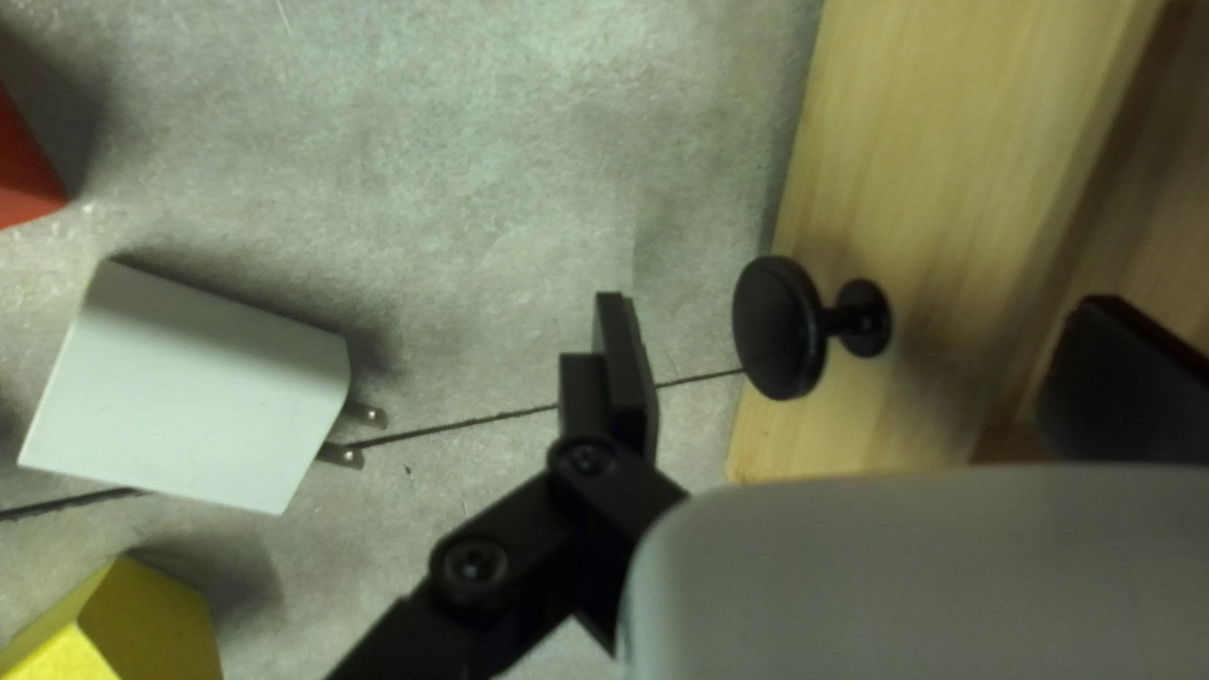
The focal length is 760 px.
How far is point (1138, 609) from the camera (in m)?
0.066
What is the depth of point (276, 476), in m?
0.162
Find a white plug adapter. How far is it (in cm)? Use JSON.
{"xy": [191, 390], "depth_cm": 14.6}
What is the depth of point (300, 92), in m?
0.150
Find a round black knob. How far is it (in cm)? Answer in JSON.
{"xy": [780, 326], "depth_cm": 16.4}
